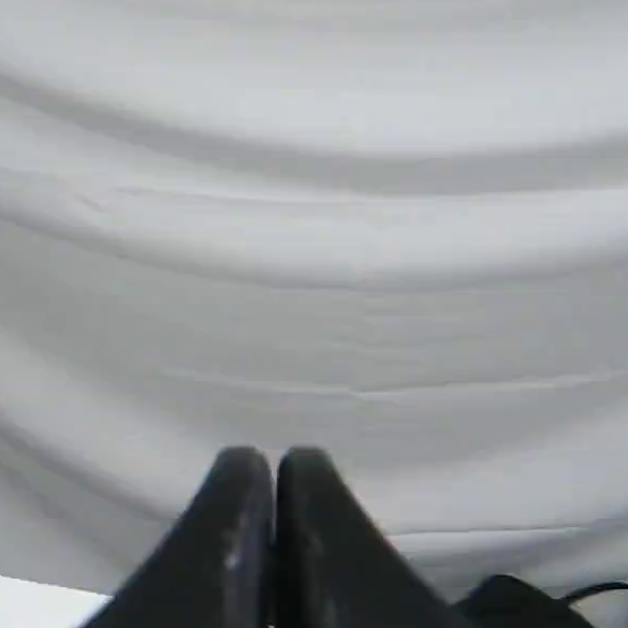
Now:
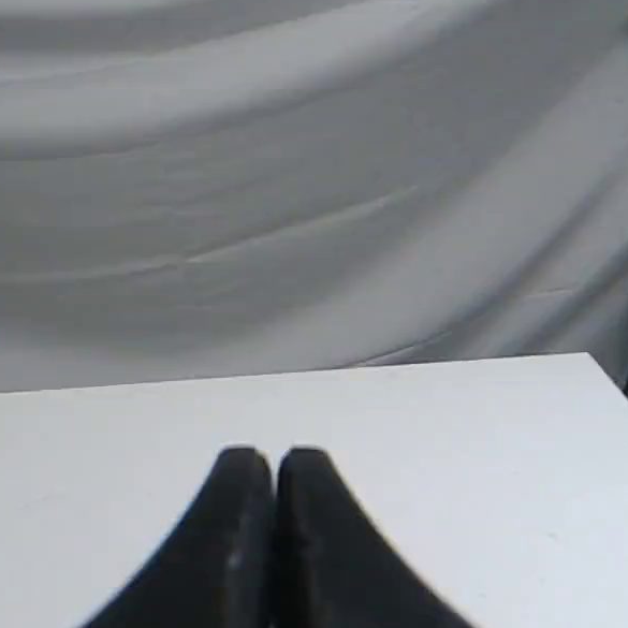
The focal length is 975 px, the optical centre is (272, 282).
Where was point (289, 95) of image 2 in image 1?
[502, 259]
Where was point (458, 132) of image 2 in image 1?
out of view
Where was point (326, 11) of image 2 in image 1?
[563, 185]
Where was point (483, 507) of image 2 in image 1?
out of view
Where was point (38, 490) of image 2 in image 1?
out of view
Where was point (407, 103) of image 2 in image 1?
out of view
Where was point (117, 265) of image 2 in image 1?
[288, 384]
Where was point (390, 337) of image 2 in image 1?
[554, 512]
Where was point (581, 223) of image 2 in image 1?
out of view
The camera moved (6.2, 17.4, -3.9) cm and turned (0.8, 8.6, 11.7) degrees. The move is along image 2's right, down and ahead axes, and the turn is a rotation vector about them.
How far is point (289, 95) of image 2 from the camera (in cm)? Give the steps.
In image 1: (502, 259)
Lens distortion: small
Corrected for the turn = (502, 259) rotated by (-0.8, -8.6, -11.7) degrees = (345, 243)
Parallax in y = 243 - 95 = 148 px
Pixels from centre = 243 - 282 = -39 px
Depth = (focal length * move down - pixels from centre * move ahead) / parallax = (975 * 17.4 - (-39) * (-3.9)) / 148 = (16965 - 152.1) / 148 = 16812.9 / 148 = 113.6 cm
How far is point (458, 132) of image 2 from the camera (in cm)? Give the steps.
In image 1: out of view, so can't triangulate
Depth by eye: about 120.5 cm
